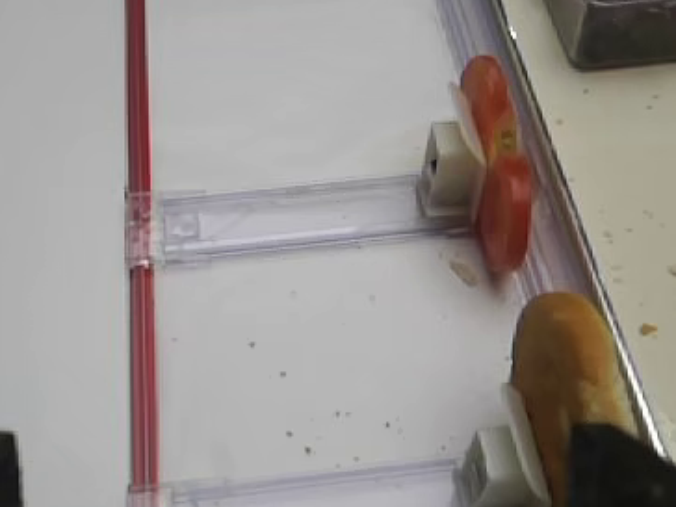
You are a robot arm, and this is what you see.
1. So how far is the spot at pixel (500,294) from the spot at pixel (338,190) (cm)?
approximately 8.8 cm
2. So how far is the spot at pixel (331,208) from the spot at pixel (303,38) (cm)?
approximately 11.2 cm
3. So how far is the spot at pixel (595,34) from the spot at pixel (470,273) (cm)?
approximately 14.0 cm
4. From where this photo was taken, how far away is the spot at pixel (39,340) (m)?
approximately 0.369 m
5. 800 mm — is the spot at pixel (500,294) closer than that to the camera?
yes
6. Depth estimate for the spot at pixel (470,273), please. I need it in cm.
approximately 39.4 cm
